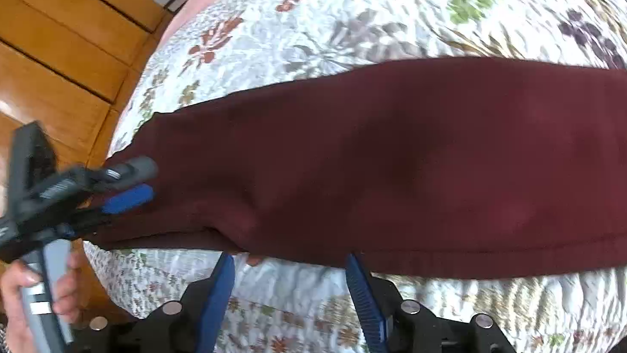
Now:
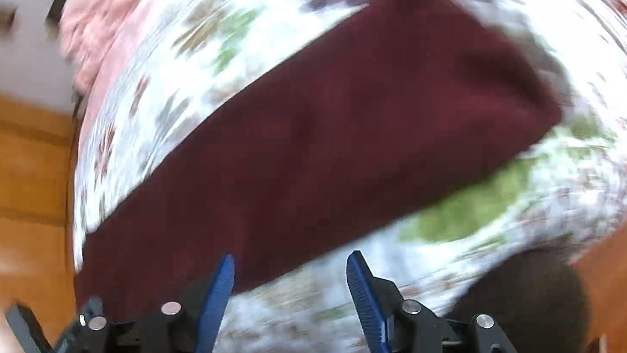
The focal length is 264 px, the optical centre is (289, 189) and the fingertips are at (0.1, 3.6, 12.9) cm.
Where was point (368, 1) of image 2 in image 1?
[612, 66]
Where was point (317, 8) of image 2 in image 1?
[564, 34]
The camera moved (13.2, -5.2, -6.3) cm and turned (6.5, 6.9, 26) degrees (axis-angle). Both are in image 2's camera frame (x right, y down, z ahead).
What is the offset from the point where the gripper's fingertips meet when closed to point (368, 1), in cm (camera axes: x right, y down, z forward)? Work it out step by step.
In image 1: (612, 66)
Lens distortion: too large to triangulate
Estimated depth ≈ 16.9 cm
Right of the camera ≈ 6.5 cm
Down from the camera ≈ -15.4 cm
From the fingertips = (right, down, depth) - fingertips = (6.5, -15.4, 16.9) - (0.1, 3.6, 12.9) = (6.4, -19.0, 4.0) cm
Between the fingers? no
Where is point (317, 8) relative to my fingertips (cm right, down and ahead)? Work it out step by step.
In image 1: (564, 34)
Lens distortion: too large to triangulate
Estimated depth ≈ 20.1 cm
Right of the camera ≈ 2.6 cm
Down from the camera ≈ -16.7 cm
From the fingertips = (right, down, depth) - fingertips = (2.6, -16.7, 20.1) - (0.1, 3.6, 12.9) = (2.5, -20.3, 7.2) cm
Between the fingers? no
